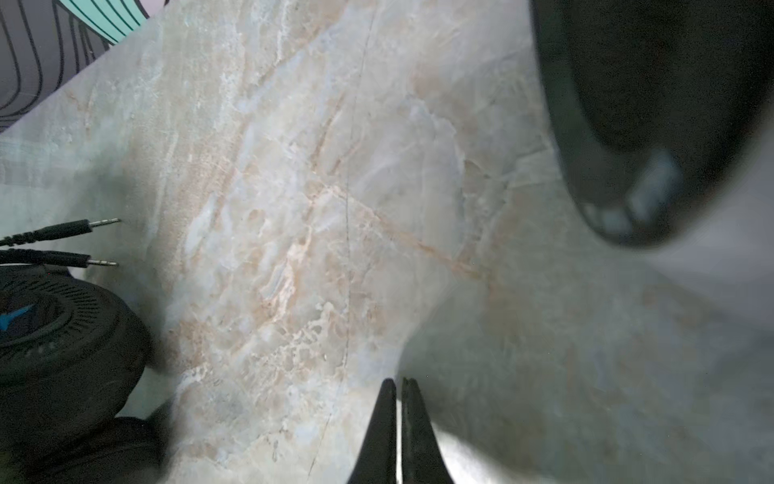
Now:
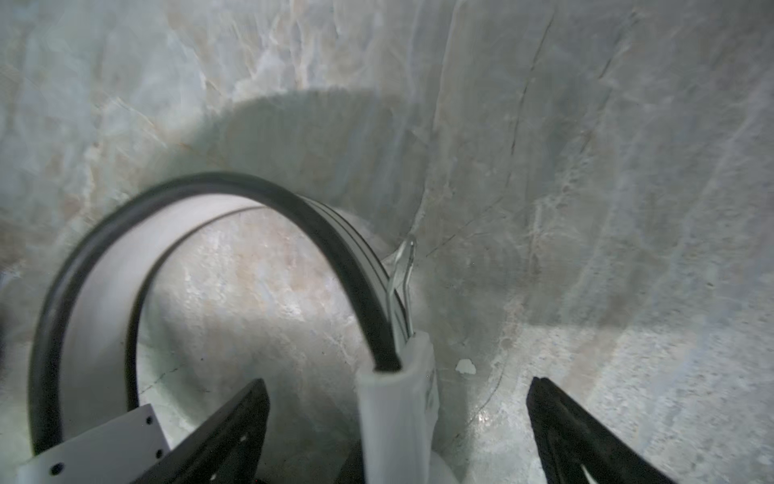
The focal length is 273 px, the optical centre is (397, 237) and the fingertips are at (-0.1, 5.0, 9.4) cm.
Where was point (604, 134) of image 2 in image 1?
out of view
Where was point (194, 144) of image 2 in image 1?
[438, 246]
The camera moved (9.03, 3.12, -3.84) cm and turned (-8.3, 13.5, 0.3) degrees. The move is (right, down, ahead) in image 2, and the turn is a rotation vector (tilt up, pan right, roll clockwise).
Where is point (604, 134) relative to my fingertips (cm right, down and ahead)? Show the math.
In image 1: out of view, so can't triangulate
Estimated depth ≈ 10.1 cm
Right of the camera ≈ 7.6 cm
Down from the camera ≈ -3.6 cm
Offset = (right, down, depth) - fingertips = (7.6, -3.6, 10.1) - (-0.1, 5.0, 9.4) = (7.7, -8.6, 0.7) cm
Between the fingers? no
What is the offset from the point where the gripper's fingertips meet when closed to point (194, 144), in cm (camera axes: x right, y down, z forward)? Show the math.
In image 1: (438, 246)
Lens distortion: small
Without the rotation = (438, 246) rotated by (8.3, -13.5, -0.3) degrees = (373, 206)
Disparity in x = 373 - 194 = 179 px
Pixels from centre = 373 - 397 = -24 px
Depth = (focal length × move right - pixels from centre × move ahead) / disparity = (273 × 9.03 - (-24) × (-3.84)) / 179 = (2465.19 - 92.16) / 179 = 2373.03 / 179 = 13.3 cm
Right of the camera ≈ -9.9 cm
Down from the camera ≈ -4.3 cm
Offset = (right, down, depth) - fingertips = (-9.9, -4.3, 13.3) - (-0.1, 5.0, 9.4) = (-9.8, -9.3, 3.9) cm
Between the fingers? no
